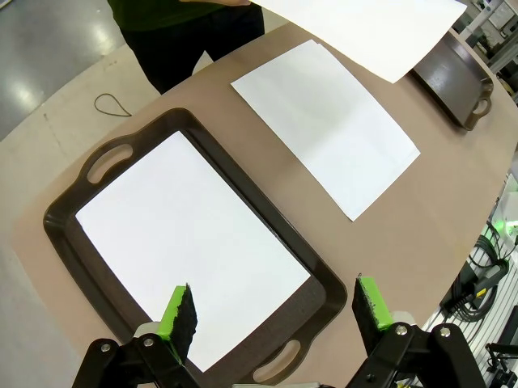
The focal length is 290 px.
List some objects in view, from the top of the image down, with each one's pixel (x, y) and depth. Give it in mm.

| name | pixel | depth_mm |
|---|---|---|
| brown tray | [462, 88] | 564 |
| brown tray | [323, 296] | 410 |
| black cable | [464, 313] | 578 |

